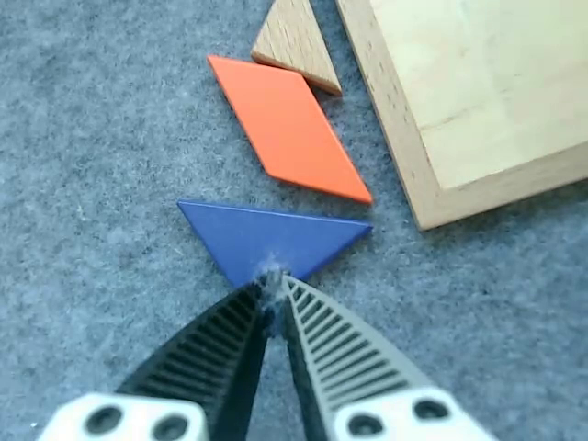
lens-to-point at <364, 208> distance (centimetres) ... 13.7
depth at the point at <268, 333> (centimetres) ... 11.8
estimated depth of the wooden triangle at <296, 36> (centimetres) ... 13.7
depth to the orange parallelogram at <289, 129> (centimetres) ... 13.5
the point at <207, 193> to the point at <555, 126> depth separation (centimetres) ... 2.5
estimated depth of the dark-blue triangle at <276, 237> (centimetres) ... 13.3
